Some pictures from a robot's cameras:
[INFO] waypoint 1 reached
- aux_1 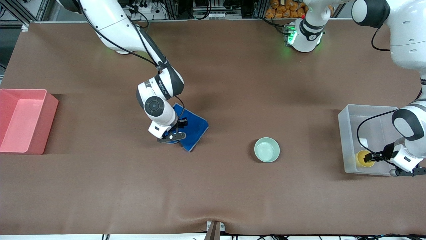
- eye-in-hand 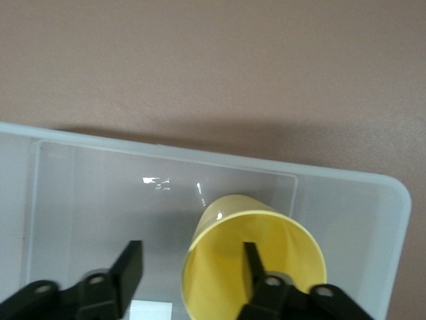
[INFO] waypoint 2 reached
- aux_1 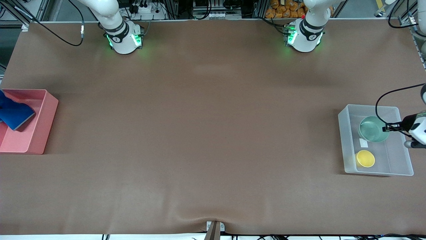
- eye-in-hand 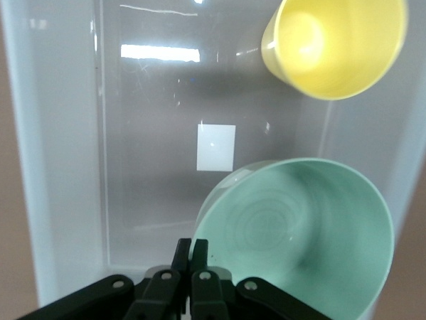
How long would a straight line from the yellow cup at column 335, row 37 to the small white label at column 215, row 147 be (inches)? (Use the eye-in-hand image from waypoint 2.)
5 in
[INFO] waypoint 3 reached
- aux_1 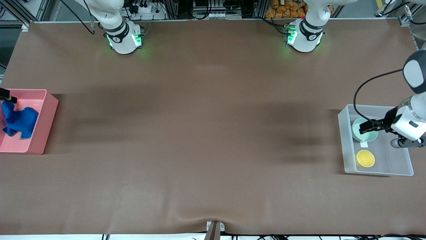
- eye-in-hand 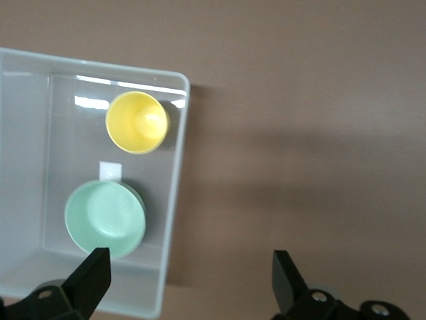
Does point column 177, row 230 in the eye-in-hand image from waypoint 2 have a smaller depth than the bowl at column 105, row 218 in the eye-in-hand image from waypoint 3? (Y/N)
Y
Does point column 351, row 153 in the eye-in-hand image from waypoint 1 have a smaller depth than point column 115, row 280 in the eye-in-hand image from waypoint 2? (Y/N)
N
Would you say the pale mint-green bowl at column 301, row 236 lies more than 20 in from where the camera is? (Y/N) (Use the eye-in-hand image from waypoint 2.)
N
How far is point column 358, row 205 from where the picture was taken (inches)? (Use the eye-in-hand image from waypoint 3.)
17 in
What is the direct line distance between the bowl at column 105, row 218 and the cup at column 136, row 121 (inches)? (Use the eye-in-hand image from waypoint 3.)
7 in
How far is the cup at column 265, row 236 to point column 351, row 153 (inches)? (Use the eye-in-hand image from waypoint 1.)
4 in
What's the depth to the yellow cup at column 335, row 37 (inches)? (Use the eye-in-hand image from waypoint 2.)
9 in
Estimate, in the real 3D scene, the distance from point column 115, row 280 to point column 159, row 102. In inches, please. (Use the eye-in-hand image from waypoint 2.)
7 in
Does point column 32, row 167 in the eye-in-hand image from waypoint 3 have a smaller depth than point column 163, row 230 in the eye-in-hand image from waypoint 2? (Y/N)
N
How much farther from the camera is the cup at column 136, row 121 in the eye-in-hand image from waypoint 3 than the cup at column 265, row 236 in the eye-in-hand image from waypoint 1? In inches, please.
8 in
